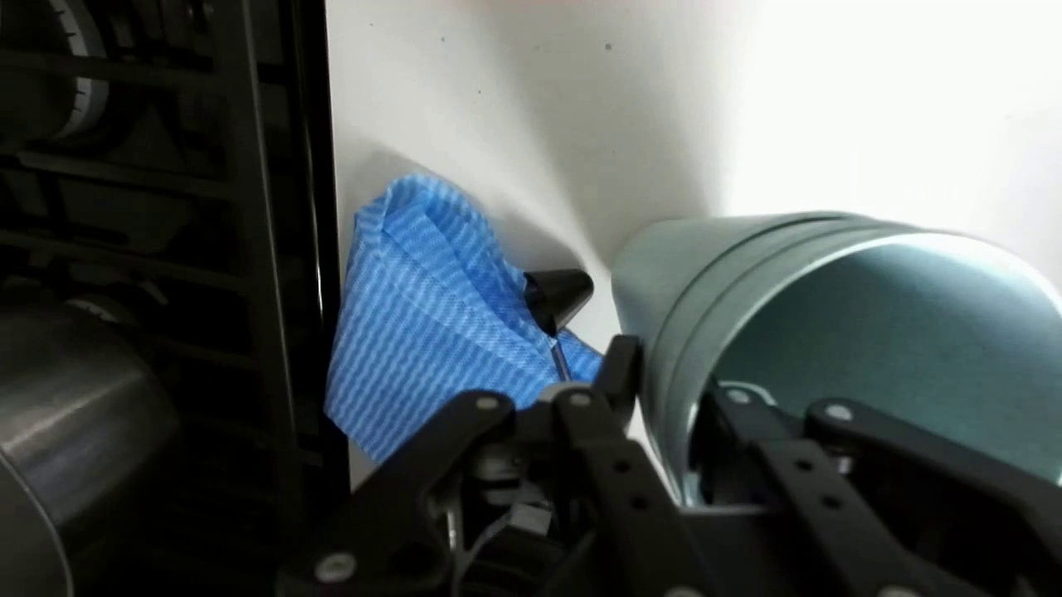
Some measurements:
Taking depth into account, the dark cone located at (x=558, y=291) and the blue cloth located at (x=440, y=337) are 0.072 meters apart.
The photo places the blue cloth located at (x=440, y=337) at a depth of 0.320 meters.
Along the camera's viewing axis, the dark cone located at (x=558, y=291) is 0.290 meters out.
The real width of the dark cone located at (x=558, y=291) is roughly 0.029 meters.
